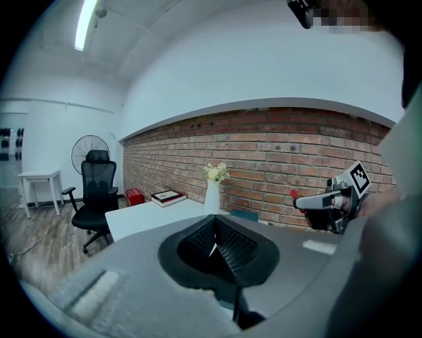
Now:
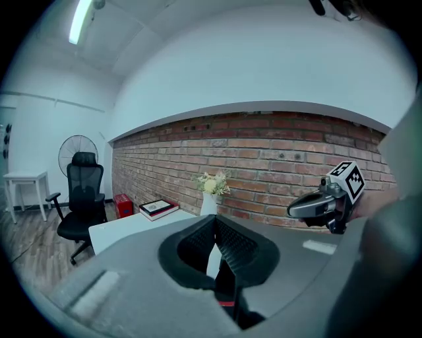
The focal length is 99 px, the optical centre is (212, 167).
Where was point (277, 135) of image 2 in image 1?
[273, 128]
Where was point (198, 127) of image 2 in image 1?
[203, 124]
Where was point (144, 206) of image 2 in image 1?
[156, 195]
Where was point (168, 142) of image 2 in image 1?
[176, 138]
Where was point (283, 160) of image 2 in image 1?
[279, 151]
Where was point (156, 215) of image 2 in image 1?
[167, 202]
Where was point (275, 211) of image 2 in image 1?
[273, 199]
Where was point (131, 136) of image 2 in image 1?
[141, 135]
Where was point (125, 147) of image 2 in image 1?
[136, 145]
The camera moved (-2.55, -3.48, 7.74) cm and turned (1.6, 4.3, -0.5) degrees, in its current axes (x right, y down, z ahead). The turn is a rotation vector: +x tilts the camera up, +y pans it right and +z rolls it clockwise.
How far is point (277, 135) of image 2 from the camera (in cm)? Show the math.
In image 1: (273, 128)
Lens distortion: too large to triangulate
Estimated depth ≈ 46.3 cm
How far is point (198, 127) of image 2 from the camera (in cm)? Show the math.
In image 1: (203, 124)
Lens distortion: small
Without the rotation = (203, 124) rotated by (-1.6, -4.3, 0.5) degrees = (196, 127)
Shift in x = 196 - 198 = -2 px, too small to triangulate
Estimated depth ≈ 67.4 cm
